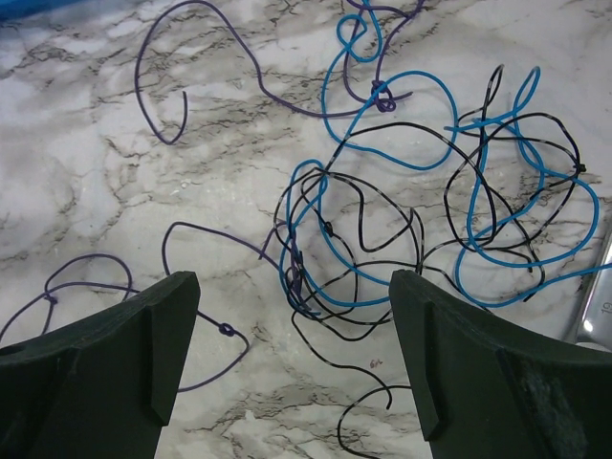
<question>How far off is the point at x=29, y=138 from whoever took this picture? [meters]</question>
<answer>0.250</answer>
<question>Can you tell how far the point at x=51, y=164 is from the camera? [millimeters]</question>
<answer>248</answer>
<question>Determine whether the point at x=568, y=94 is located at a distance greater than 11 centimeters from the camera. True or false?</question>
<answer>true</answer>
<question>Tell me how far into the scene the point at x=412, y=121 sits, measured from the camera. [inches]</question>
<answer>8.3</answer>
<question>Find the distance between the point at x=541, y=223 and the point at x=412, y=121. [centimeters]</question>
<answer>8.8</answer>
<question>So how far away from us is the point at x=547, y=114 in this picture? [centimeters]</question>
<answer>19.9</answer>
